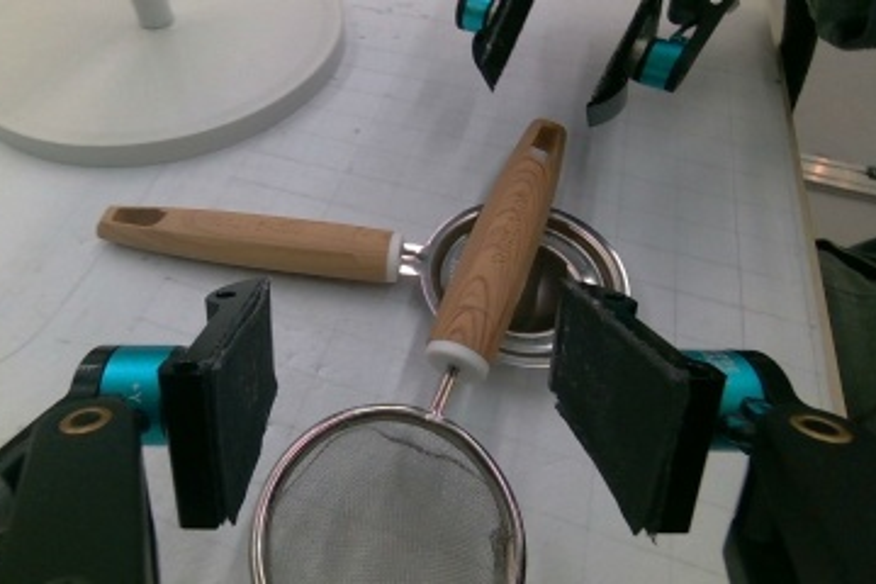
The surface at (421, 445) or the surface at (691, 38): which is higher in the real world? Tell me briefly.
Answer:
It's the surface at (691, 38).
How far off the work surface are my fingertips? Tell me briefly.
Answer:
I'd estimate 7.2 centimetres.
